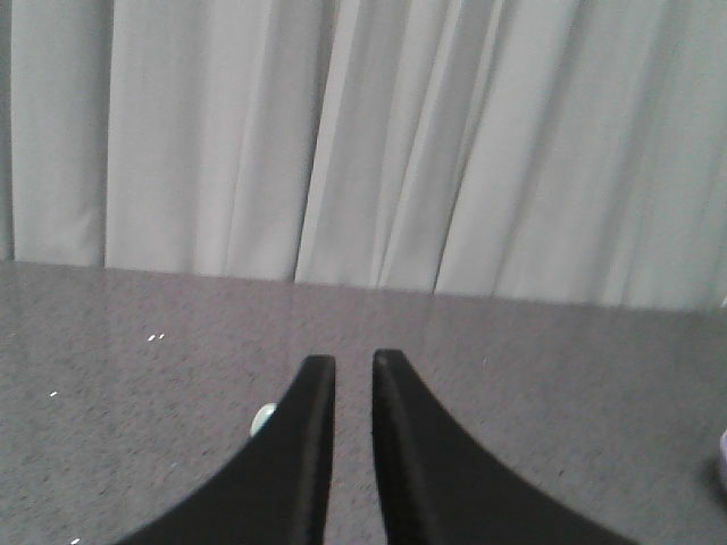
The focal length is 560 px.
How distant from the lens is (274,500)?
0.067 meters

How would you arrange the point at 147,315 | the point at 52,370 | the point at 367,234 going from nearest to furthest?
the point at 52,370, the point at 147,315, the point at 367,234

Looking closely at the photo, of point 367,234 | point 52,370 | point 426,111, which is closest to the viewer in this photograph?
point 52,370

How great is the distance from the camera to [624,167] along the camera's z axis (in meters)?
0.880

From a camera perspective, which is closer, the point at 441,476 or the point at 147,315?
the point at 441,476

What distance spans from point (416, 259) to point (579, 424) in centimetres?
33.9

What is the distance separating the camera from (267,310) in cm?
76.0

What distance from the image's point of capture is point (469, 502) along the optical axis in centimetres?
6.7

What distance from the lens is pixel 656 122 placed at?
87.5 centimetres

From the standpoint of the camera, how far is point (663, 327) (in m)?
0.901

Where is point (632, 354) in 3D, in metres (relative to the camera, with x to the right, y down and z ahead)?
(0.400, 0.152, 0.802)

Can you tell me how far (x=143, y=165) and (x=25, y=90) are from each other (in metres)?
0.159

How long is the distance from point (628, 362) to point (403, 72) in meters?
0.505

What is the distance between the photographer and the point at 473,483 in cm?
7.2

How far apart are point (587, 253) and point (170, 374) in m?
0.672

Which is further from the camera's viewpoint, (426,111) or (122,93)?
(426,111)

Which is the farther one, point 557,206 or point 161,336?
point 557,206

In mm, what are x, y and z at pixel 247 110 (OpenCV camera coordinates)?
(-135, -181, 744)

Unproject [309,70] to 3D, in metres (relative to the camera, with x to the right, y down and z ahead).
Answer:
(-0.053, -0.234, 0.747)

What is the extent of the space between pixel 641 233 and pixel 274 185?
23.92 inches

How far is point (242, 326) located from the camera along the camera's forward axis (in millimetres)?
717

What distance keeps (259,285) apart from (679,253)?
69.7 centimetres

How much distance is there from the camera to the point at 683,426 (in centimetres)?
65.5
